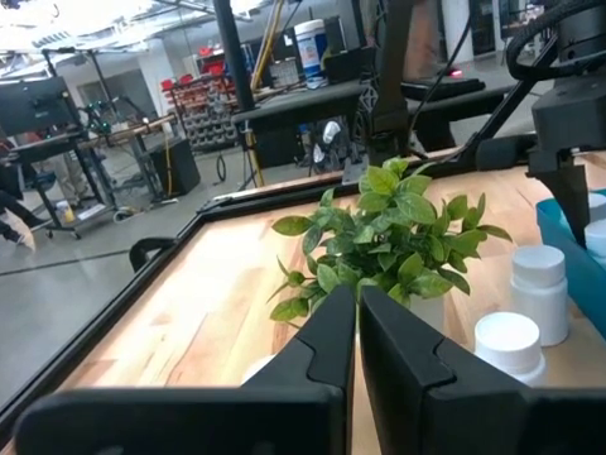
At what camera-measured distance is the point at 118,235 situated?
3.495 metres

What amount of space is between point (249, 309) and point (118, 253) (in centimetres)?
295.6

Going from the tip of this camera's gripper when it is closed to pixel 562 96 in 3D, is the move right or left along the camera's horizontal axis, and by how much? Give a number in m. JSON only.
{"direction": "right", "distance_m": 0.161}

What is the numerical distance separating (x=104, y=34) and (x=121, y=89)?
0.556 m

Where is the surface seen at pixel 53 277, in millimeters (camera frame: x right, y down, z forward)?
(-1827, 366, 3045)

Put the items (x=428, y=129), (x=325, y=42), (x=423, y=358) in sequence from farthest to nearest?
(x=325, y=42) > (x=428, y=129) > (x=423, y=358)

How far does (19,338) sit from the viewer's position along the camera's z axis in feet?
7.762

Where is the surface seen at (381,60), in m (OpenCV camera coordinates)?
(0.116, -0.246, 0.597)

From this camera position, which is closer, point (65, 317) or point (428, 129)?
point (428, 129)

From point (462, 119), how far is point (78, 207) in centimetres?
385.9

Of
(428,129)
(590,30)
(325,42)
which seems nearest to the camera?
(590,30)

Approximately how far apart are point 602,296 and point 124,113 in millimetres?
4706

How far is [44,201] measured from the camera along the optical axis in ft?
12.084

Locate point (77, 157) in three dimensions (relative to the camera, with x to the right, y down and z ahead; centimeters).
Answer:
(-201.7, -62.8, 372.5)

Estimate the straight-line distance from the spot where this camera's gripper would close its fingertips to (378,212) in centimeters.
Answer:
16.3

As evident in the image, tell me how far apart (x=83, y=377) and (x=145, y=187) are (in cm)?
396.7

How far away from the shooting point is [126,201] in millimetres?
4127

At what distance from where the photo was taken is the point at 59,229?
3.779 meters

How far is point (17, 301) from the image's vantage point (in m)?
2.829

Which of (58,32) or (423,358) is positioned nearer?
(423,358)

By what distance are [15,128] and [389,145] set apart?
12.410 feet

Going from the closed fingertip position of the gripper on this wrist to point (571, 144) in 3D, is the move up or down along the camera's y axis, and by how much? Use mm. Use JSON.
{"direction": "up", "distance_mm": 76}

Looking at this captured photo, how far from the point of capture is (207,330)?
48.0 centimetres

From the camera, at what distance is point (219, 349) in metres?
0.439

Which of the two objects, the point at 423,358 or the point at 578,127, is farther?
the point at 578,127

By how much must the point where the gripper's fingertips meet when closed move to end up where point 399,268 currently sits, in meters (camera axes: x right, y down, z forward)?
(0.048, 0.007, 0.154)

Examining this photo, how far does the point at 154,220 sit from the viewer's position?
11.752 feet
